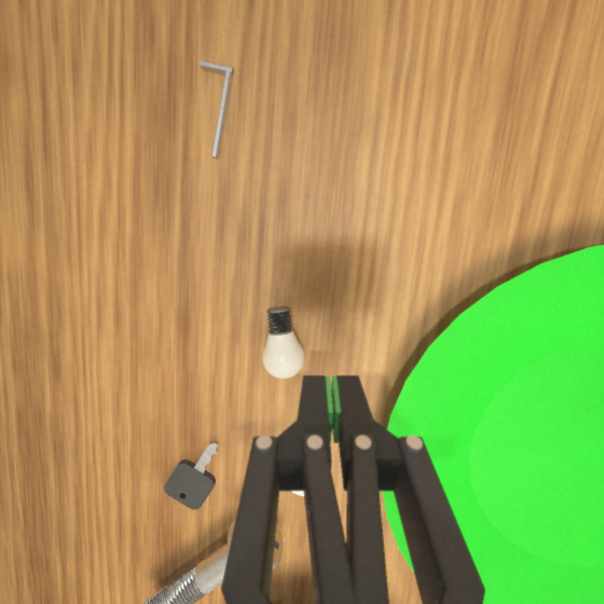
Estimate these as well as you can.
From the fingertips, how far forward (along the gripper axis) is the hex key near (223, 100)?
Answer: about 8.7 centimetres
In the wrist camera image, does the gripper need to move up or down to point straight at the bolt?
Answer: down
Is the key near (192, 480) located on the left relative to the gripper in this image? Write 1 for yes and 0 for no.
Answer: 1
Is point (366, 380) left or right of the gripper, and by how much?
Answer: 2.3 centimetres right
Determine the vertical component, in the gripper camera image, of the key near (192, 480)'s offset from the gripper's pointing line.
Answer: 9.1 centimetres down
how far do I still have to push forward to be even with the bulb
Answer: about 3.0 centimetres
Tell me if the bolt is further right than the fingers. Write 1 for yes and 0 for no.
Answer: 0
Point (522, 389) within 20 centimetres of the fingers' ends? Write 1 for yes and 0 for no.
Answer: 1
